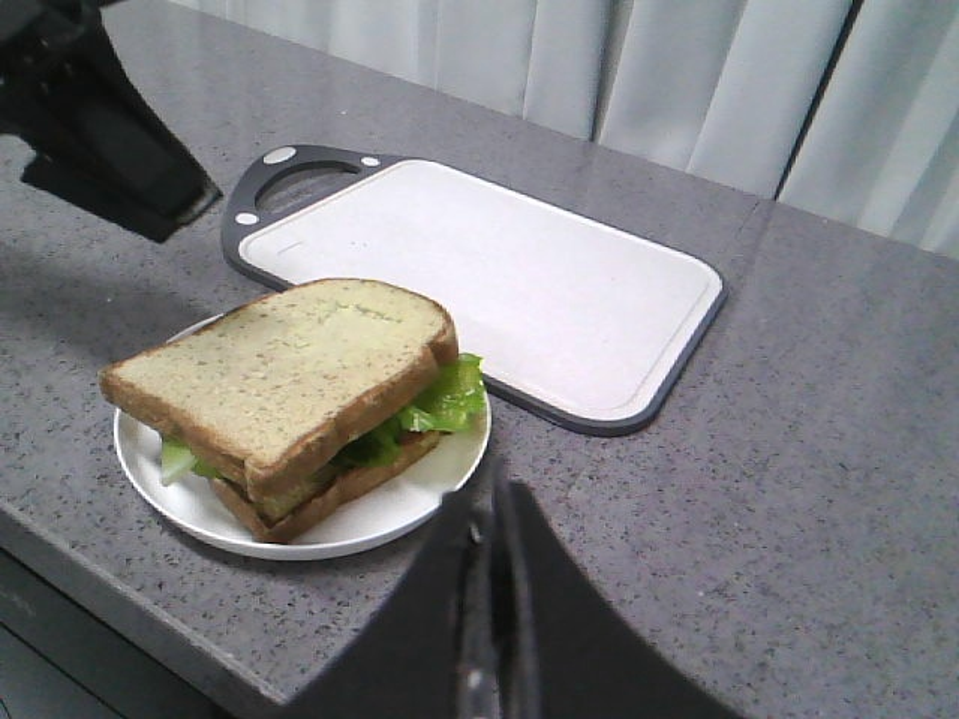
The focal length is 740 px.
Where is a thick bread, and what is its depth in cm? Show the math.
Pixel: (304, 367)
Edges: (175, 437), (449, 314)
Apparent size = sqrt((449 - 175)**2 + (437 - 314)**2) = 300 px
Actual size ~ 13.7 cm
Depth = focal length * actual size / apparent size = 740 * 13.7 / 300 = 33.8 cm
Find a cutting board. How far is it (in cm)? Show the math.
Pixel: (585, 315)
Edges: (233, 191), (684, 362)
Apparent size = sqrt((684 - 233)**2 + (362 - 191)**2) = 482 px
Actual size ~ 35.6 cm
Depth = focal length * actual size / apparent size = 740 * 35.6 / 482 = 54.7 cm
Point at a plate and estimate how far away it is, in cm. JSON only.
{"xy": [387, 513], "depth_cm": 34.8}
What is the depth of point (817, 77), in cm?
65.8
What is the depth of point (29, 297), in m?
0.45
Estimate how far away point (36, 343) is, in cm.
41.9
